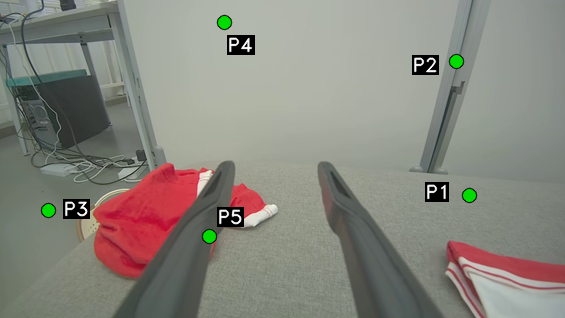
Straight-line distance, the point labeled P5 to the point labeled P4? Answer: approximately 727 millimetres
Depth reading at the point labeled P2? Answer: approximately 550 millimetres
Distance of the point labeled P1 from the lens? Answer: approximately 334 millimetres
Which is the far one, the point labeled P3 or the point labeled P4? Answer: the point labeled P3
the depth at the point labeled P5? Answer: approximately 75 millimetres
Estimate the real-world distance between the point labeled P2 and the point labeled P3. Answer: approximately 1690 millimetres
